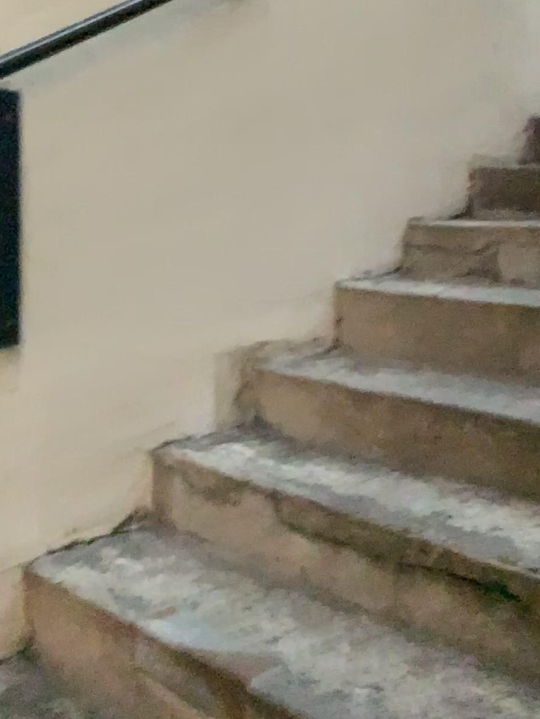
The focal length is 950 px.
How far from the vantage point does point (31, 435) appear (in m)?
1.85

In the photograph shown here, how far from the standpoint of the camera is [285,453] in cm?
204

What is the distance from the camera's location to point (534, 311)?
2070mm

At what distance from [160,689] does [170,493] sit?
0.51 meters

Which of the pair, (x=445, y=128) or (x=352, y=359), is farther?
(x=445, y=128)

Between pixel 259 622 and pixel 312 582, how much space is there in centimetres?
14

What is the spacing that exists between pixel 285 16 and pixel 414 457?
43.7 inches

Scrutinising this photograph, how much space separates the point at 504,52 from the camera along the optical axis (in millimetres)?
2911

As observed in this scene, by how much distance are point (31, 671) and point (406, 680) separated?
0.74 metres

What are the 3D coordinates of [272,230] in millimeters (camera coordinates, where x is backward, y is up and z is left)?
(-2278, 309, -6)

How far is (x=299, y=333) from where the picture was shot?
7.78 ft

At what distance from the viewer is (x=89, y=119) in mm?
1874

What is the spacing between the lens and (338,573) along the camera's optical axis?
1634 mm

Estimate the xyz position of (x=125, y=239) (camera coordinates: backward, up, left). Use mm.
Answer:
(-1961, 246, 295)

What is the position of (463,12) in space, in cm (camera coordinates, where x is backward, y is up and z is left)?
(-275, 103, -57)

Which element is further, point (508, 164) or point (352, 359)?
point (508, 164)

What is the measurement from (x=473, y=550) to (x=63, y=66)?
3.82 ft

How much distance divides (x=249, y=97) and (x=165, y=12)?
293mm

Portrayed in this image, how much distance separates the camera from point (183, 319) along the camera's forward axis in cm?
210

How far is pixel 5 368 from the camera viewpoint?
1.79 m
